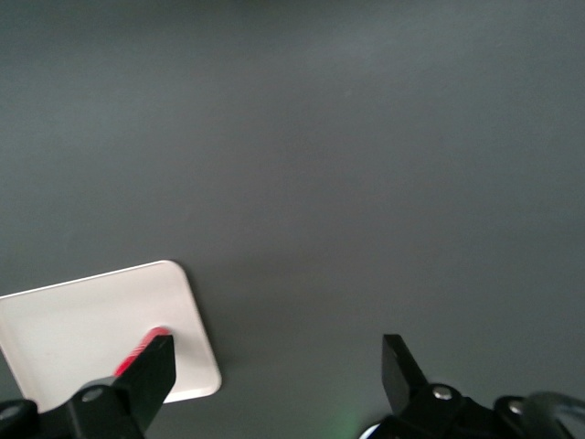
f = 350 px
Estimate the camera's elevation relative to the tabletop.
54.3 centimetres
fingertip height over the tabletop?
40.3 centimetres
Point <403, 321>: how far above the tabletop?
0.0 centimetres
